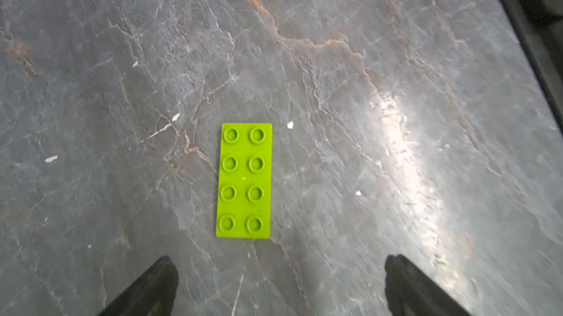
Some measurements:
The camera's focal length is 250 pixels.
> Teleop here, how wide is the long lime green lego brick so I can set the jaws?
1.2 in.
